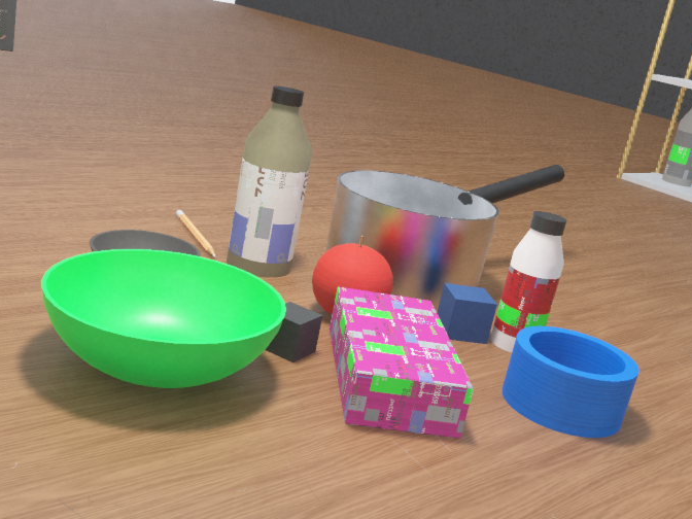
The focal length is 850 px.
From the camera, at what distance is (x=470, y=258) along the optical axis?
0.833 meters

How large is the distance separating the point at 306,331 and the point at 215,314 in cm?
7.3

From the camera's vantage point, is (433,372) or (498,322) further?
(498,322)

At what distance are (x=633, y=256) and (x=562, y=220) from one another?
1.653 feet

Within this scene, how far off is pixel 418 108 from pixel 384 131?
515 millimetres

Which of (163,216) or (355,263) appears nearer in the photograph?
(355,263)

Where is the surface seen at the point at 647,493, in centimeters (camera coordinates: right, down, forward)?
(20.4, 15.9, 57.5)

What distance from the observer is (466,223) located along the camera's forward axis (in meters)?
0.810

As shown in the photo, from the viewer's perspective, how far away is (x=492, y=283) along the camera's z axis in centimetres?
95.2

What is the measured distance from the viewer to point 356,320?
25.94 inches

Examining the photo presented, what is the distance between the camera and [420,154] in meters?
1.640

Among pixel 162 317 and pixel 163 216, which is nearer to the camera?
pixel 162 317

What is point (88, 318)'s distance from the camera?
0.626 meters

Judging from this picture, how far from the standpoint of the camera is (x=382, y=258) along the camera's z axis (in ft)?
2.469

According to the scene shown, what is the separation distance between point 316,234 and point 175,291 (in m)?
0.345

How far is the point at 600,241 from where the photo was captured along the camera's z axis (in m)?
1.248

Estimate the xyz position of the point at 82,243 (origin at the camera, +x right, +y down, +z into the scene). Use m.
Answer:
(-0.255, -0.015, 0.820)
